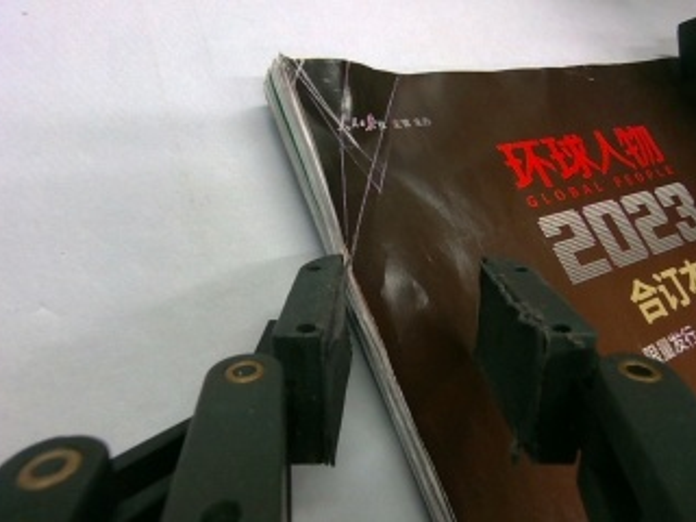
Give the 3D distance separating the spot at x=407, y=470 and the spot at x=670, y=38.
26.1 centimetres.

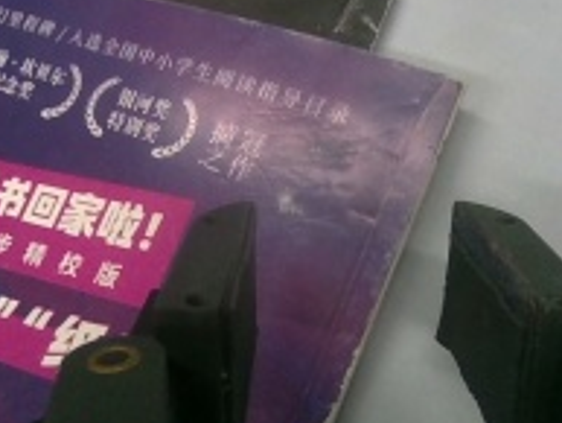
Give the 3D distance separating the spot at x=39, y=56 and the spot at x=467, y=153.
10.7 centimetres.

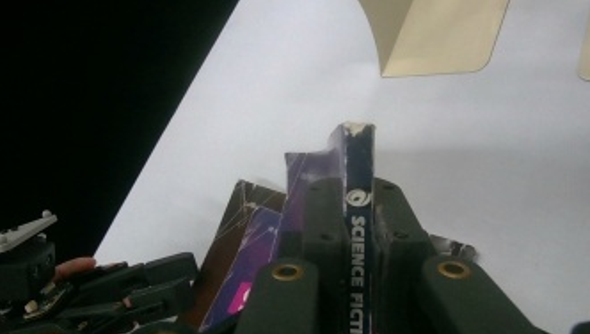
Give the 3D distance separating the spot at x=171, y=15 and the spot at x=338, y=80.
107.1 centimetres.

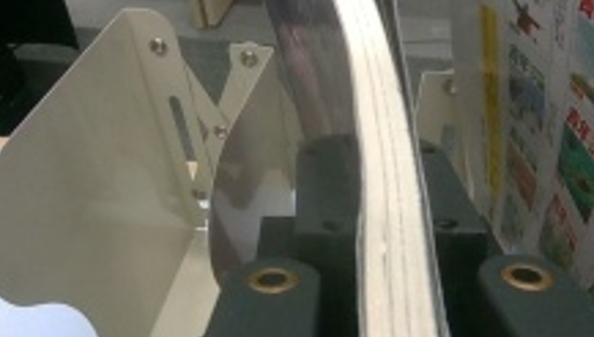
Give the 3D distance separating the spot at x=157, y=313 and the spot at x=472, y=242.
31.2 centimetres.

